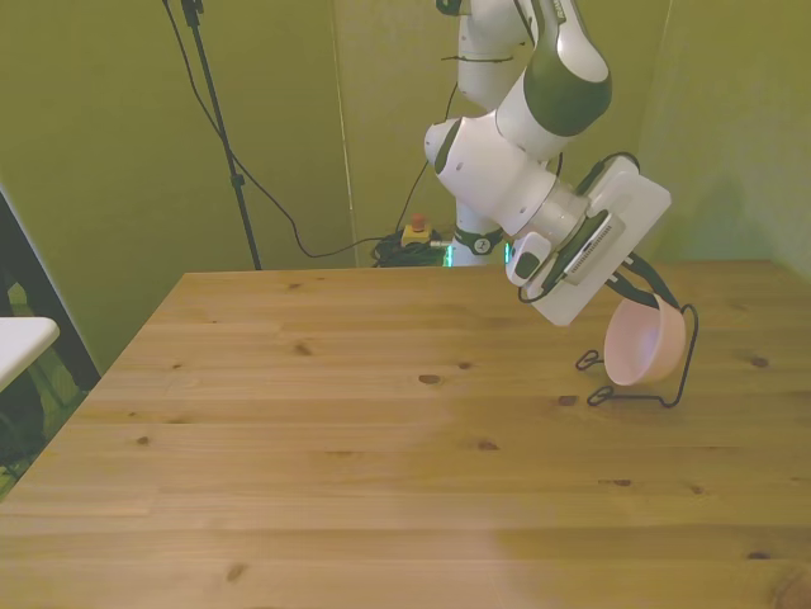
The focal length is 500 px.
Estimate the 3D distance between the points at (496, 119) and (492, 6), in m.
0.174
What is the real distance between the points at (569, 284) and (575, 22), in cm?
29.6
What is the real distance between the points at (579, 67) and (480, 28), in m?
0.254
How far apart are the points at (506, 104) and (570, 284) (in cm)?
22.5
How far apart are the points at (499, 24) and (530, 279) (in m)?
0.356
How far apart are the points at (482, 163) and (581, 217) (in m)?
0.127
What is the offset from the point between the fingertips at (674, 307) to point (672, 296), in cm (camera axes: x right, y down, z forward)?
-1.1, -1.4, -1.5
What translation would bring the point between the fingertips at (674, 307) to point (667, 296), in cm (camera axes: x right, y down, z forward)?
-1.7, -1.4, -1.4
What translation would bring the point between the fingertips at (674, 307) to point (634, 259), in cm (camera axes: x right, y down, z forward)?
-6.0, -5.7, -2.2
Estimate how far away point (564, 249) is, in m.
0.585
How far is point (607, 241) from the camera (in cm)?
58.4
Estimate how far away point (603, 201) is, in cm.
57.1
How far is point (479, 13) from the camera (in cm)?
68.6
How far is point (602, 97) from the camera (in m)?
0.526
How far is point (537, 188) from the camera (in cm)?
55.9
